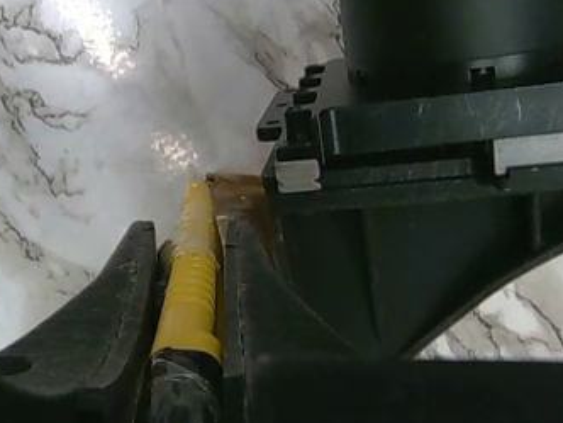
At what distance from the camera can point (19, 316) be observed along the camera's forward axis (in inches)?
10.36

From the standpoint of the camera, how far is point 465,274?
0.178 m

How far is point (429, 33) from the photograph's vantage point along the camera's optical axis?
0.142 metres

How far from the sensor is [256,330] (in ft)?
0.291

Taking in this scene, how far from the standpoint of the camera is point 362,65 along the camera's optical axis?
0.156 meters

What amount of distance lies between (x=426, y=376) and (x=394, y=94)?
115 millimetres

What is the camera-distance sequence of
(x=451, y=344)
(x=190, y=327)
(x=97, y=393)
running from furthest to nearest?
(x=451, y=344), (x=190, y=327), (x=97, y=393)

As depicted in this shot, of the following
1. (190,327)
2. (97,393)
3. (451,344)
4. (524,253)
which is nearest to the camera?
(97,393)

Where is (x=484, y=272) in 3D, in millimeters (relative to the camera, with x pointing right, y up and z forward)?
(51, -15, 176)

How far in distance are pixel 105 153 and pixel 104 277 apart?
0.561 feet

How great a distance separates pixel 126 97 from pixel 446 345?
0.566 feet

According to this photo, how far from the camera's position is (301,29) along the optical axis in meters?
0.288

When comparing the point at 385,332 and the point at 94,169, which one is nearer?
the point at 385,332

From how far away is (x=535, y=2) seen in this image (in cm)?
13.9

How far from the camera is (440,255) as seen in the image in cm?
17.6

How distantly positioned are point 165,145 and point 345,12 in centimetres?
13.5

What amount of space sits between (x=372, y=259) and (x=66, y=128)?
0.152 meters

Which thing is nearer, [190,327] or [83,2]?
[190,327]

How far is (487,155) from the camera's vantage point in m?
0.146

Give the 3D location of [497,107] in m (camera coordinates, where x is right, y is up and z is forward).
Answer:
(0.044, 0.021, 0.137)

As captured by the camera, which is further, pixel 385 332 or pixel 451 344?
pixel 451 344

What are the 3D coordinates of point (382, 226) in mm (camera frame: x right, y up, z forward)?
(25, -4, 173)
